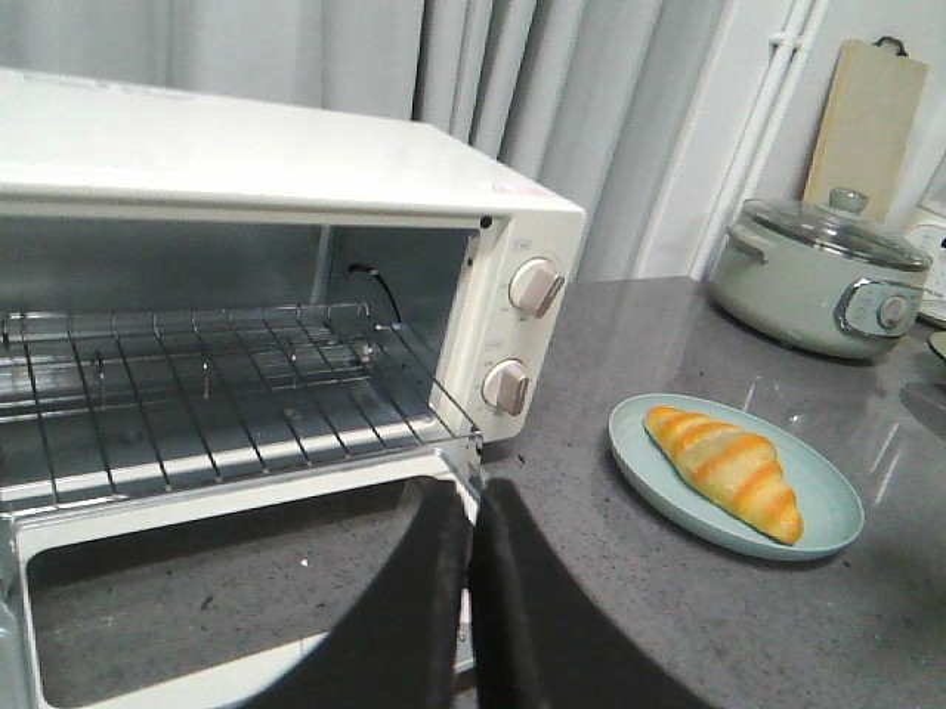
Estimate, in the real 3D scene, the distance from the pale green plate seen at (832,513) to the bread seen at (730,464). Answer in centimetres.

10.9 cm.

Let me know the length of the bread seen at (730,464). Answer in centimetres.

14.0 cm.

